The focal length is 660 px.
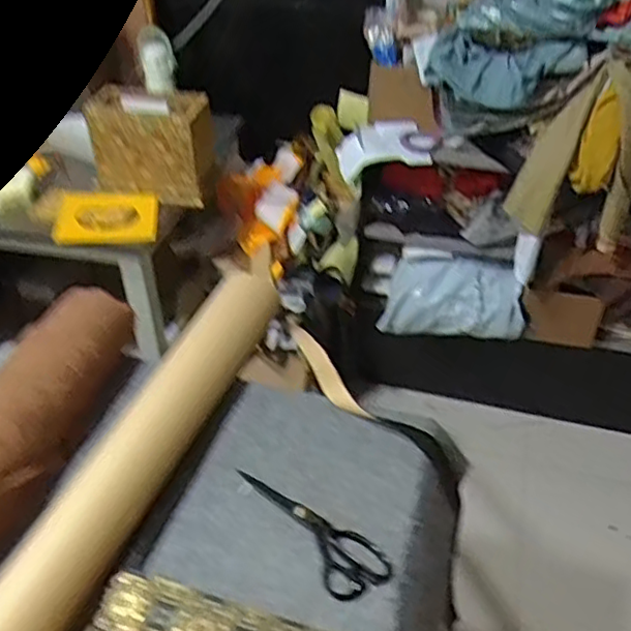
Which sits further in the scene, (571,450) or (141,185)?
(571,450)

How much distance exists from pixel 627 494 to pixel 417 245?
0.84m

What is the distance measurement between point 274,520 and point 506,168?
0.97m

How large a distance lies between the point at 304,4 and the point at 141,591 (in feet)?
4.59

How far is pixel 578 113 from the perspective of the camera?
140.9 cm

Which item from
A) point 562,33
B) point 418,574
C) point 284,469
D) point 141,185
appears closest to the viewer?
point 418,574

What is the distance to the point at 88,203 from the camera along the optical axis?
1412 mm

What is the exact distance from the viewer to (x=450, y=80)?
1.34 meters

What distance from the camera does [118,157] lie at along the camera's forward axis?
1408mm

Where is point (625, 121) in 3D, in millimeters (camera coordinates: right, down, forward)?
(601, -376, 1288)

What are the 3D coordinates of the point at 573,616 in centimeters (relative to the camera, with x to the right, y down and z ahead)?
(60.5, 70.5, 155.7)

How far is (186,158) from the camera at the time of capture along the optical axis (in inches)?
54.85

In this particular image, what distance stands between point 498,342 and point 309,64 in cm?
87.2

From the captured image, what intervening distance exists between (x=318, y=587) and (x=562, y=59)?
1.10m

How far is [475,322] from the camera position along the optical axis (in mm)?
1671

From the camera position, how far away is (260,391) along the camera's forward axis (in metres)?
1.01

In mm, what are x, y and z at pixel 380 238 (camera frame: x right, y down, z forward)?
(165, -196, 1691)

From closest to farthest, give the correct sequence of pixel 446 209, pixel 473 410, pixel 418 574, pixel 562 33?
pixel 418 574 → pixel 562 33 → pixel 446 209 → pixel 473 410

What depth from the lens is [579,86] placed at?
135.5cm

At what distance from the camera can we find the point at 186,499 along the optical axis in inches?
34.80

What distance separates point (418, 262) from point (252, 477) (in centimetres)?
92.1

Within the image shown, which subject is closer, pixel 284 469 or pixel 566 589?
pixel 284 469

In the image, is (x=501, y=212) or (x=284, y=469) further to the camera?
(x=501, y=212)
